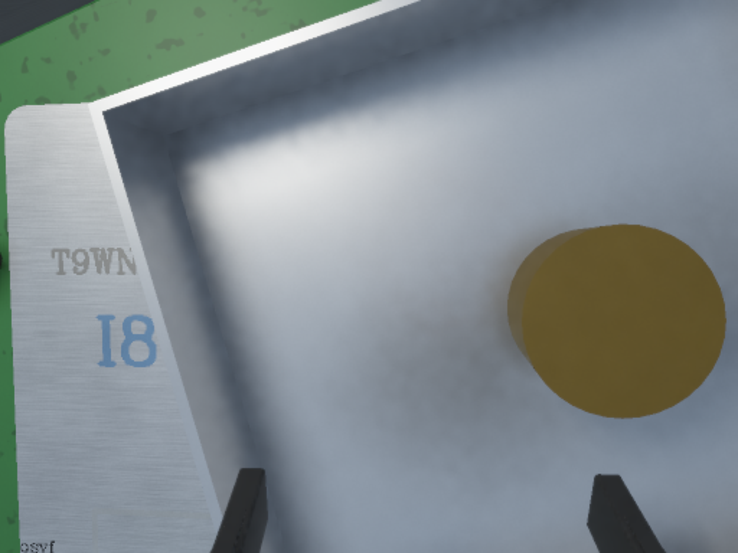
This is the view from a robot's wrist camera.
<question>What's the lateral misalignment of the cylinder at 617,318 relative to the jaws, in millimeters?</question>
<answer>right 57 millimeters</answer>
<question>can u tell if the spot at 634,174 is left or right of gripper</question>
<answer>right</answer>
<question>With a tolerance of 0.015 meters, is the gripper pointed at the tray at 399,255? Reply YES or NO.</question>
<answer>NO</answer>
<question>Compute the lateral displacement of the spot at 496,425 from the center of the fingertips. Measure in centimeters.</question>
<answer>right 3.1 centimeters</answer>
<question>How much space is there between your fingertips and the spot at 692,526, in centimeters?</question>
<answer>12.4 centimeters</answer>
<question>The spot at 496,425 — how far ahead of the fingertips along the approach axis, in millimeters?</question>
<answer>67 millimeters</answer>
